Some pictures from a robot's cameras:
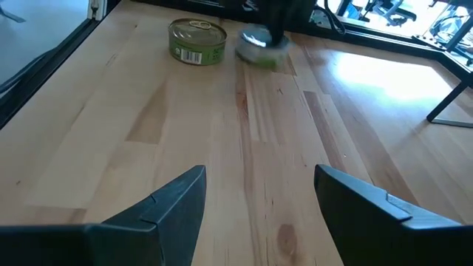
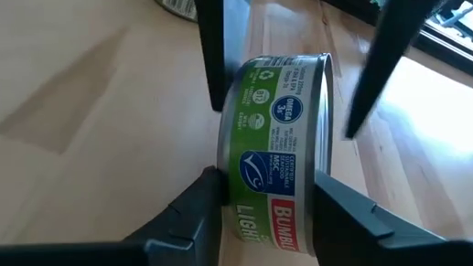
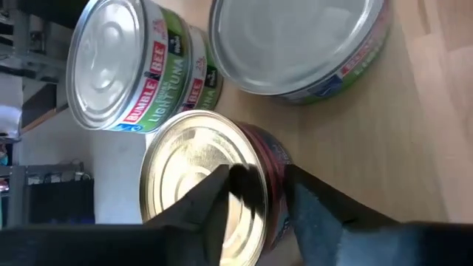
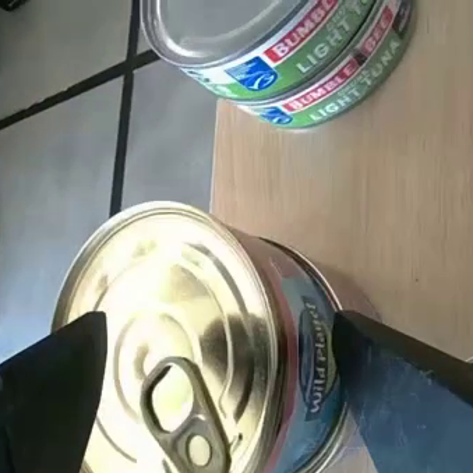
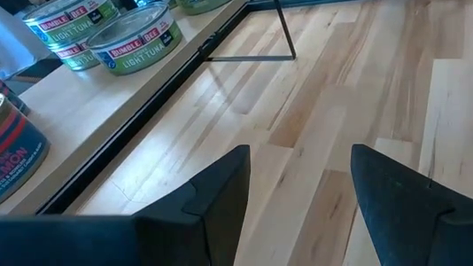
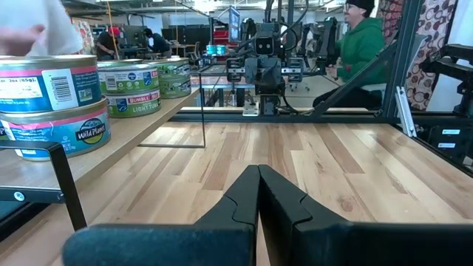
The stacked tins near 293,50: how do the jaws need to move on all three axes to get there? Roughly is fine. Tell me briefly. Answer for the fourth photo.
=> Roughly 2 cm to the right, 7 cm up and 6 cm forward.
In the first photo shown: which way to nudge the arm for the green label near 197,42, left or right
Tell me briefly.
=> Looks like left.
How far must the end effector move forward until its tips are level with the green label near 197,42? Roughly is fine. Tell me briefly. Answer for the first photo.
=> About 26 cm, forward only.
